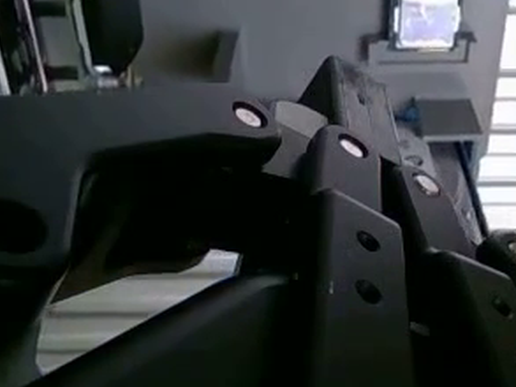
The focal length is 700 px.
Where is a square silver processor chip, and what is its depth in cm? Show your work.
Position in the image: (428, 11)
Edge pixels: (393, 19), (460, 19)
Apparent size = 460 - 393 = 67 px
True size: about 3.4 cm
Distance from the camera = focal length * true size / apparent size = 700 * 3.4 / 67 = 35.5 cm
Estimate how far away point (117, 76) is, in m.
0.315
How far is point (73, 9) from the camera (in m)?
0.287
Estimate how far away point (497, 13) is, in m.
0.368
